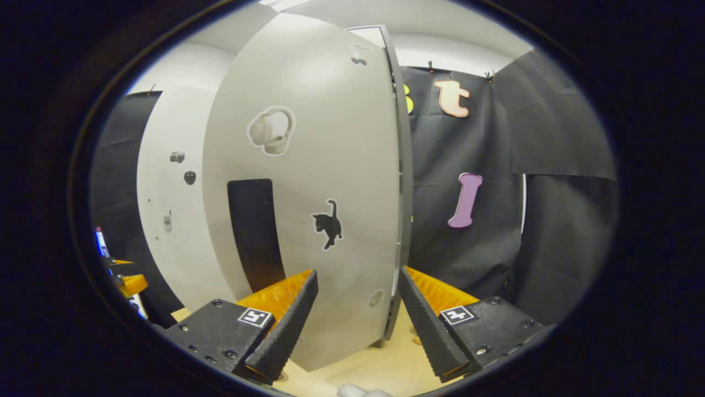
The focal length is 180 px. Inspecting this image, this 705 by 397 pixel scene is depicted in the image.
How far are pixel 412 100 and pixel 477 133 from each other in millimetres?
374

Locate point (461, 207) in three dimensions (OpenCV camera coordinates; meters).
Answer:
(0.498, 0.024, 0.703)

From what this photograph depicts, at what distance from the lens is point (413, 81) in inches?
26.93

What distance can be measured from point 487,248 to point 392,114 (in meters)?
0.866

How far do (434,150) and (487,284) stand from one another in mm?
888

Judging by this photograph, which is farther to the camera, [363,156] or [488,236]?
[488,236]

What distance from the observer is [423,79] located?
0.667 meters

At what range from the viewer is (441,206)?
2.384 ft

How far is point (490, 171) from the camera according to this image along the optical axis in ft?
2.124

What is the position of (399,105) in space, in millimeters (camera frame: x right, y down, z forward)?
(74, -180, 240)

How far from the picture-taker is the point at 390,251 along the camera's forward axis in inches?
10.79

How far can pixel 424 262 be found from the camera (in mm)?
776

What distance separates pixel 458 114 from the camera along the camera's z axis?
0.657 m

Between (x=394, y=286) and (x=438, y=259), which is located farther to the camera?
(x=438, y=259)

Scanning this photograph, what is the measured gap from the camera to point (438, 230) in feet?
2.432

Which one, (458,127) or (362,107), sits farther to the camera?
(458,127)

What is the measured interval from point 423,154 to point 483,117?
1.469 ft
